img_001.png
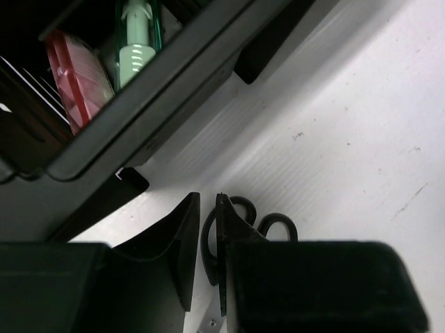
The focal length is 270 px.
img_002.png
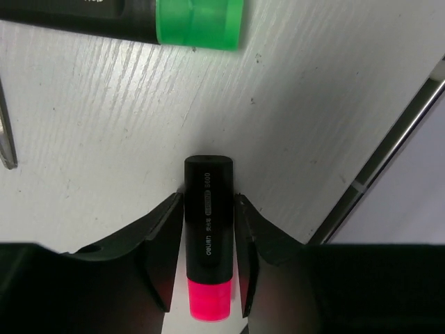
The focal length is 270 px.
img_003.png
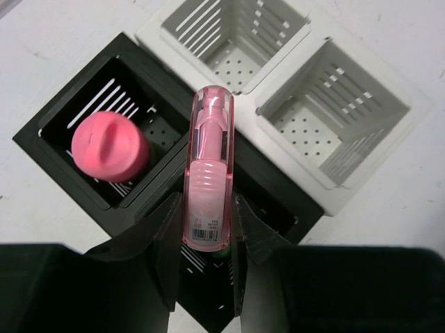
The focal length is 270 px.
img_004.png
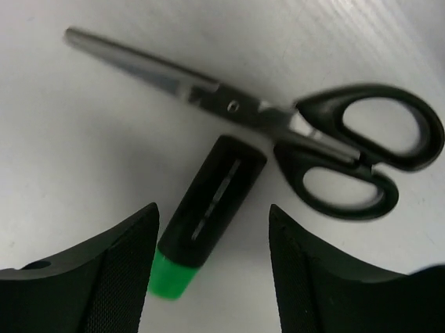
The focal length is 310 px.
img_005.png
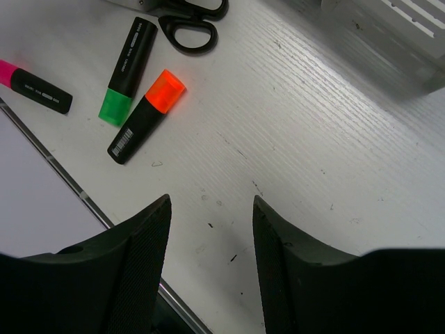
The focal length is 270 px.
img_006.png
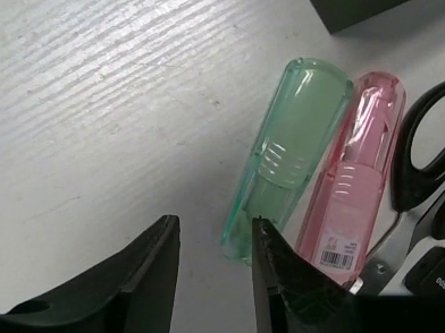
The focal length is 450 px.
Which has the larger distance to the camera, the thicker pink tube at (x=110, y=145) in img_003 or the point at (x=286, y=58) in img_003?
the point at (x=286, y=58) in img_003
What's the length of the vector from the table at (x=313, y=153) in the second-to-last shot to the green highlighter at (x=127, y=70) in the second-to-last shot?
7.5 inches
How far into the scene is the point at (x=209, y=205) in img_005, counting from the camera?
10.5 inches
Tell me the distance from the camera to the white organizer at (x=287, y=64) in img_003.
7.4 inches
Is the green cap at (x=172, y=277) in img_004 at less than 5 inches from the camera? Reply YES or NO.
NO
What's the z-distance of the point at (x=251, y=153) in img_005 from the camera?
9.8 inches
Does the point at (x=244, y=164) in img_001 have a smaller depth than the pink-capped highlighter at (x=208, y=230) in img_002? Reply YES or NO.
NO
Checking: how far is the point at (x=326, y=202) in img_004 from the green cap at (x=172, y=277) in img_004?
3.6 inches
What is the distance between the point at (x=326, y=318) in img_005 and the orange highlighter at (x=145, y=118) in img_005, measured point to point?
9.5 inches
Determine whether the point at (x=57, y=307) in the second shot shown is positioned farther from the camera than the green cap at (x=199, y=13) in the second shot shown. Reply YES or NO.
NO
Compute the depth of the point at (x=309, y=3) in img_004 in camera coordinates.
4.4 inches
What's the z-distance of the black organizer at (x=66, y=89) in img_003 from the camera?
7.4 inches
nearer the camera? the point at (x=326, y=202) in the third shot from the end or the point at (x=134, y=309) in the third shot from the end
the point at (x=134, y=309) in the third shot from the end
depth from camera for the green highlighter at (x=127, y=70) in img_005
10.3 inches
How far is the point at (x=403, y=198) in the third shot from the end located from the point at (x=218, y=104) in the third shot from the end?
4.0 inches
